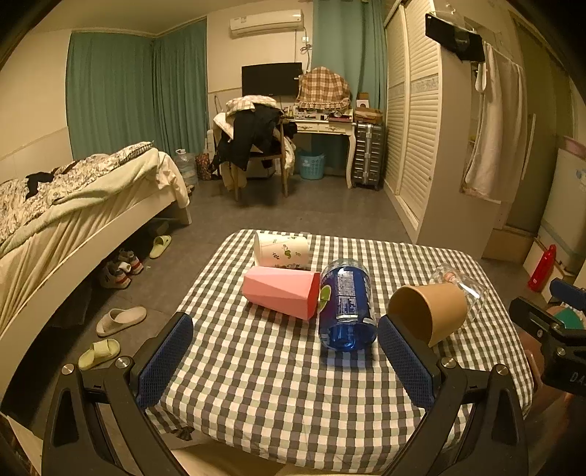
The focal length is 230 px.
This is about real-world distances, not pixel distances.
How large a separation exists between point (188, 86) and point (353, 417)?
3.646m

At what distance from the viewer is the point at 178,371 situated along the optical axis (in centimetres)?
22.3

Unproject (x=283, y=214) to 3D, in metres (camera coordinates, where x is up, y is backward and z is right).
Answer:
(0.284, -1.763, -0.006)

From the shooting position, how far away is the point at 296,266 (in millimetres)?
361

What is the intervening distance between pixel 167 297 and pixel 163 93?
3270 millimetres

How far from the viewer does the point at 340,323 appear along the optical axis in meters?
0.219

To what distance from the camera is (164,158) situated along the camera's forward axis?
123.8 cm

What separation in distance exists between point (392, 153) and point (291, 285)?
2266mm

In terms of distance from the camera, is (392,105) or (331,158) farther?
(331,158)

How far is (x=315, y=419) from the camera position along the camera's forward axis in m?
0.178

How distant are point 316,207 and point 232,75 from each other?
83.76 inches

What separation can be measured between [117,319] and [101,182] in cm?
67.3

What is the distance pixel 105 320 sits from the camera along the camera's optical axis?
77.5 cm

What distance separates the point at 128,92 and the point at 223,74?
1368mm

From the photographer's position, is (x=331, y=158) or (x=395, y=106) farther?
(x=331, y=158)

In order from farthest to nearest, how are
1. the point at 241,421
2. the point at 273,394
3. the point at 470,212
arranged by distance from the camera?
the point at 470,212, the point at 273,394, the point at 241,421

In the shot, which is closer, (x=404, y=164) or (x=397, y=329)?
(x=397, y=329)

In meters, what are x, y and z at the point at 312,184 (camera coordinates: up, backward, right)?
(0.723, -2.385, 0.304)

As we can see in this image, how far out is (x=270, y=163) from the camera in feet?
7.529

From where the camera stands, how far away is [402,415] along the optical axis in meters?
0.169

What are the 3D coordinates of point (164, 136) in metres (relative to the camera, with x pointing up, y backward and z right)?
(1.808, -2.878, -1.891)

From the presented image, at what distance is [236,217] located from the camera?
1741 mm

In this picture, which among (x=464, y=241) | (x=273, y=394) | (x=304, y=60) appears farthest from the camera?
(x=304, y=60)
